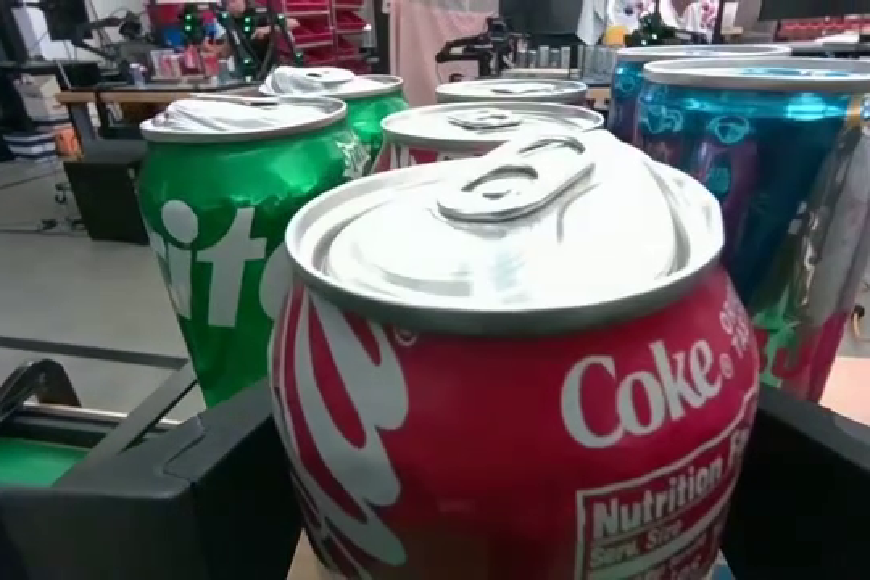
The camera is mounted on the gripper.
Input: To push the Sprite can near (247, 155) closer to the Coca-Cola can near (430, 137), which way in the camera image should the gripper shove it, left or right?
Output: Right
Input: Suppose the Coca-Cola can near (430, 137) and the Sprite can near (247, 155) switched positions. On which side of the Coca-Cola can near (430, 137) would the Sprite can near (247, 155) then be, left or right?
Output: Right
